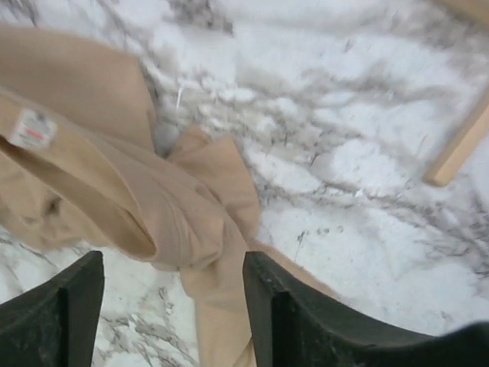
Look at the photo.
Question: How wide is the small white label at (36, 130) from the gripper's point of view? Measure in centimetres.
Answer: 2.4

